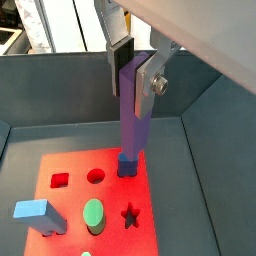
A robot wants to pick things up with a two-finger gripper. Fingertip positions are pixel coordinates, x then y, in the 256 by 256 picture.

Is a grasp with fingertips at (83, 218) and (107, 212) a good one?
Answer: Yes

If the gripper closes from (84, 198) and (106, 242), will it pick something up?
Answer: Yes

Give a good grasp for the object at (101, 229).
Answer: [[81, 230], [109, 207]]

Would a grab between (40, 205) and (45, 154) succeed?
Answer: No

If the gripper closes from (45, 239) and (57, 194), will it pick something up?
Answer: Yes

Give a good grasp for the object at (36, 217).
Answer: [[37, 235], [43, 198]]

